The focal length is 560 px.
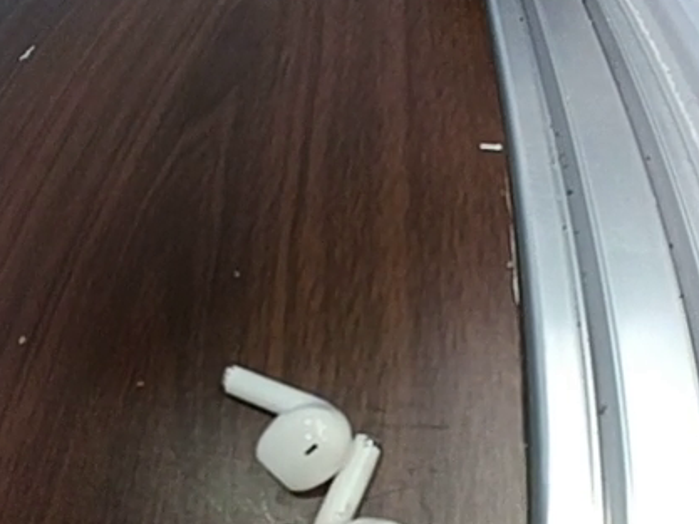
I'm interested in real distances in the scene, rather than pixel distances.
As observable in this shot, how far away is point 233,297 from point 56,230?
5.8 centimetres

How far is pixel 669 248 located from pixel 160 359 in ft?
0.43

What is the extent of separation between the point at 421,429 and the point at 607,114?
11.6 cm

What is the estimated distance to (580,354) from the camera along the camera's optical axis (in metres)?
0.12

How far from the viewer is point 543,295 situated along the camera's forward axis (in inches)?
4.95

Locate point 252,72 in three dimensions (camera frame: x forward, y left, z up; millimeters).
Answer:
(177, 32, 62)

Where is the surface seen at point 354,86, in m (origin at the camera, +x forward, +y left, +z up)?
(0.171, -0.002, 0.055)

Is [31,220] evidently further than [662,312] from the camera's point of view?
Yes

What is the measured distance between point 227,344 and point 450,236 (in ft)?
0.19

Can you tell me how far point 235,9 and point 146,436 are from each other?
0.16 m

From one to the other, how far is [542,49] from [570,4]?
4.0 centimetres

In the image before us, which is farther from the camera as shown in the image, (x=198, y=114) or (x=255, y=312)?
(x=198, y=114)

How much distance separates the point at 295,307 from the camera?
12.7cm

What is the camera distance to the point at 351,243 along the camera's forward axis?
0.448 feet

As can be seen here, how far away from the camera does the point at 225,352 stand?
121 mm

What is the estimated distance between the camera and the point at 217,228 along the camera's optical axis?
14.0 cm

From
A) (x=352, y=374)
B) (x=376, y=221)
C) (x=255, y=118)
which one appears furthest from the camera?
(x=255, y=118)

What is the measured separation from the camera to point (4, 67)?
0.19 m

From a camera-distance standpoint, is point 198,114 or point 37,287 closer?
point 37,287

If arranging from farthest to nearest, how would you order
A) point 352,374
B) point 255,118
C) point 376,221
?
1. point 255,118
2. point 376,221
3. point 352,374

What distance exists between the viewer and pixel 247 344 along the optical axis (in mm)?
122

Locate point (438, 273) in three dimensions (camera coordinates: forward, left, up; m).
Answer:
(0.131, -0.021, -0.003)

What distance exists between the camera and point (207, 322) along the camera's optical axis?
0.411 feet
